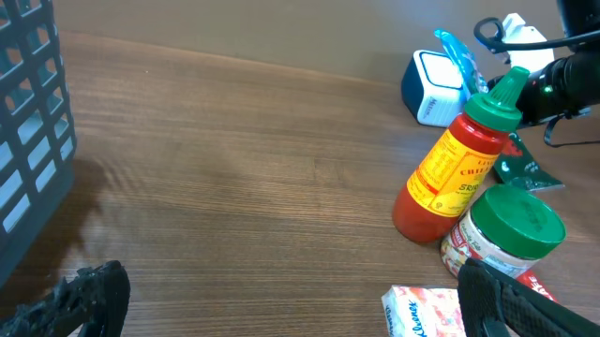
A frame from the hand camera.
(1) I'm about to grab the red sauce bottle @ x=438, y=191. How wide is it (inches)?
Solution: 1.9 in.
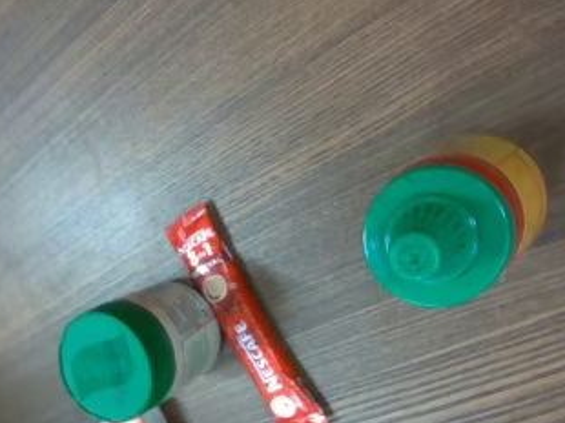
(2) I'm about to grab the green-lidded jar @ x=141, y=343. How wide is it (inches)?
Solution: 2.4 in.
